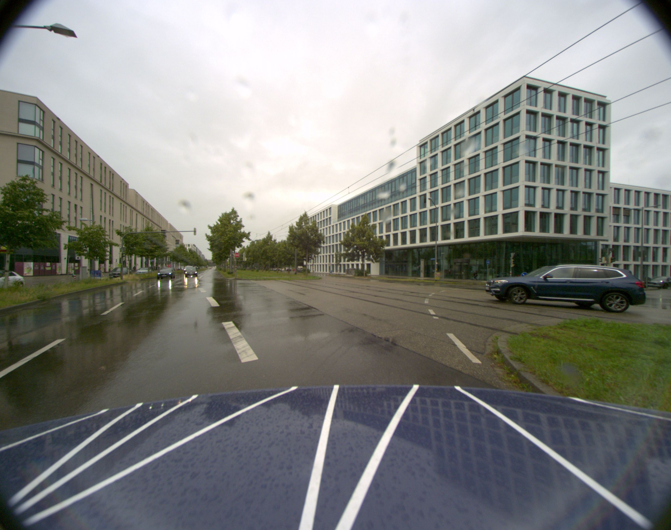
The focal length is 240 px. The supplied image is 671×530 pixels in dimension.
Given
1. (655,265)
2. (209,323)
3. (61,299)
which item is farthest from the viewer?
(655,265)

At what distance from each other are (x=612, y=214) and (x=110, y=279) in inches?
2923

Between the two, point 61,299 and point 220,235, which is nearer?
point 61,299

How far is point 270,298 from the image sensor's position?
38.0ft

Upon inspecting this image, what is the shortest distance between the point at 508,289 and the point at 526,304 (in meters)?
0.82

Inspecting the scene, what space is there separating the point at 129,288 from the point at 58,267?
21607 millimetres

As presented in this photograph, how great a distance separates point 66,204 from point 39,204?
3991 cm

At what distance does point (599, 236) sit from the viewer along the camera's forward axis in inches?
1377

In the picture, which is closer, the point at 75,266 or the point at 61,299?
the point at 61,299

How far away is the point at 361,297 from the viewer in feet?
39.1

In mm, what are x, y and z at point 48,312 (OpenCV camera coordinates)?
(-12844, 2004, 10490)

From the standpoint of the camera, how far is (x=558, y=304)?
8.99 meters

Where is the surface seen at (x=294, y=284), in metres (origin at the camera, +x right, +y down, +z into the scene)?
(-3.61, 1.43, 19.93)

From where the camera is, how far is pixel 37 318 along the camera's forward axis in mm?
10287

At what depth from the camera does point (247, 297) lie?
12.1 m

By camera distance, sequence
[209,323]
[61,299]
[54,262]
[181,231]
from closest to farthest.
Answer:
[209,323] < [61,299] < [181,231] < [54,262]

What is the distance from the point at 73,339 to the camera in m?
5.42

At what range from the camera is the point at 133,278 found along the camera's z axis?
28.0m

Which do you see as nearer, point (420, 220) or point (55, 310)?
point (55, 310)

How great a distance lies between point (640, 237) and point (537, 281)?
60335 millimetres

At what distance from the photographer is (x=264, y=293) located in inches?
546

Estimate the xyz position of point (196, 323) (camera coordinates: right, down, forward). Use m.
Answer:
(-4.08, 1.61, 6.87)

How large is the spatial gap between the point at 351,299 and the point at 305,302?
2.32 metres
